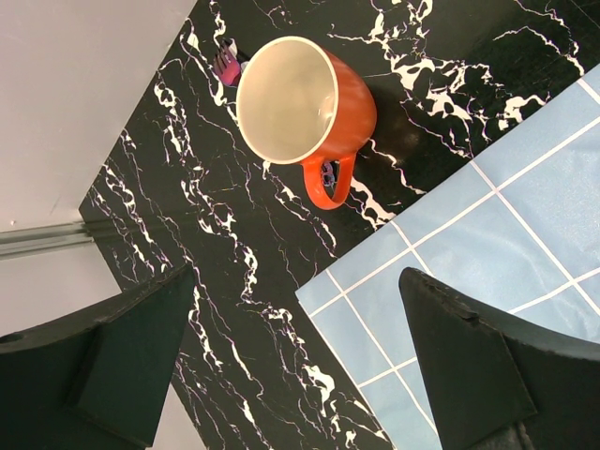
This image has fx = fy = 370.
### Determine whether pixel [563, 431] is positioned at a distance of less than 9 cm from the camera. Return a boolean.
True

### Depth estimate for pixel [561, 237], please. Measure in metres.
Approx. 0.255 m.

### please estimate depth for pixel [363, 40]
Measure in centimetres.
Approx. 31.2 cm.

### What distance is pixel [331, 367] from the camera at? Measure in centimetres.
Approx. 37.3 cm.

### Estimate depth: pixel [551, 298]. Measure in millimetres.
Approx. 263 mm.

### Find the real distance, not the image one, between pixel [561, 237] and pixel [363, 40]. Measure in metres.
Approx. 0.220 m.

